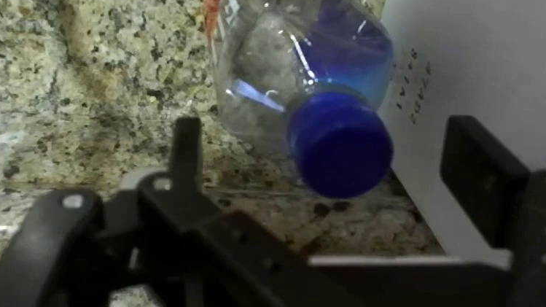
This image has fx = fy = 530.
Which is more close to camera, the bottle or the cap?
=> the cap
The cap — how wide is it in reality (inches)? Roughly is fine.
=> around 1in
